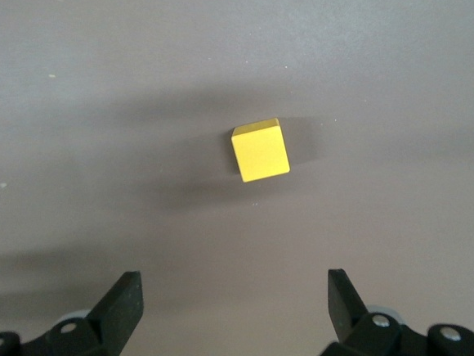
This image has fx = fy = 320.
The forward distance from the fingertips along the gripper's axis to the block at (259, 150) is 17 centimetres.
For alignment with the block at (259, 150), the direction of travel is right.
